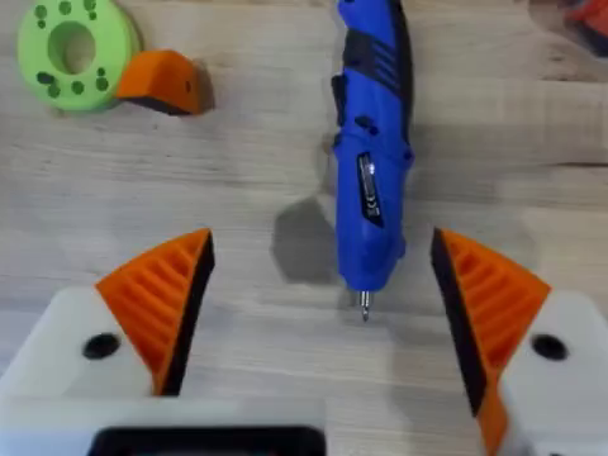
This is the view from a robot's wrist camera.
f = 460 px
Query: At what distance from the camera does pixel (x=576, y=34) appear?
a) 21.6 centimeters
b) 31.9 centimeters
c) 14.6 centimeters
d) 9.8 centimeters
Result: b)
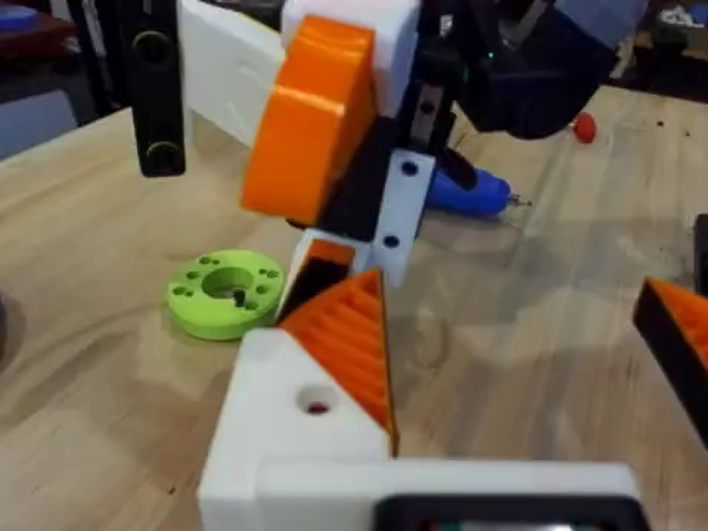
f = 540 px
Query: At what distance from the camera does pixel (x=511, y=360) appear?
a) 17.7 centimeters
b) 38.2 centimeters
Result: b)
